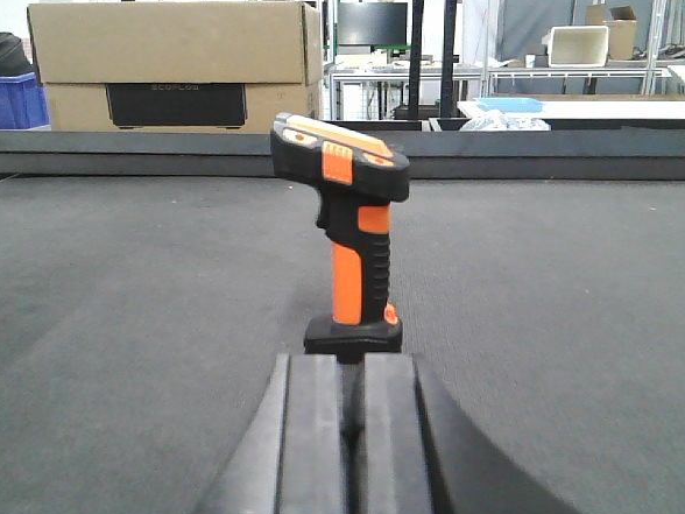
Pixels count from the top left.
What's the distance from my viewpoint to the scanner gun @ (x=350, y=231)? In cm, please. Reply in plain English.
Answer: Seen from the camera, the scanner gun @ (x=350, y=231) lies at a depth of 41.8cm.
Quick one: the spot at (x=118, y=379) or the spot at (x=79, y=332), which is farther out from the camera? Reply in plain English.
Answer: For the spot at (x=79, y=332) versus the spot at (x=118, y=379), the deeper object is the spot at (x=79, y=332).
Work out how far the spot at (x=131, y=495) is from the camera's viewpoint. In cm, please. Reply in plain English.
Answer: The distance between the lens and the spot at (x=131, y=495) is 32.4cm.
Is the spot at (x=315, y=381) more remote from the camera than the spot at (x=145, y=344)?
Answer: no
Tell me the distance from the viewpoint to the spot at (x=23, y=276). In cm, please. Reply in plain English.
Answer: Seen from the camera, the spot at (x=23, y=276) lies at a depth of 62.1cm.
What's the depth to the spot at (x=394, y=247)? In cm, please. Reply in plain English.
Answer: The spot at (x=394, y=247) lies at roughly 69.1cm from the camera.
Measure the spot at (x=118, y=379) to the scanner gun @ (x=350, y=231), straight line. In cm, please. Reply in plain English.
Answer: Between the spot at (x=118, y=379) and the scanner gun @ (x=350, y=231), the distance is 20.4cm.
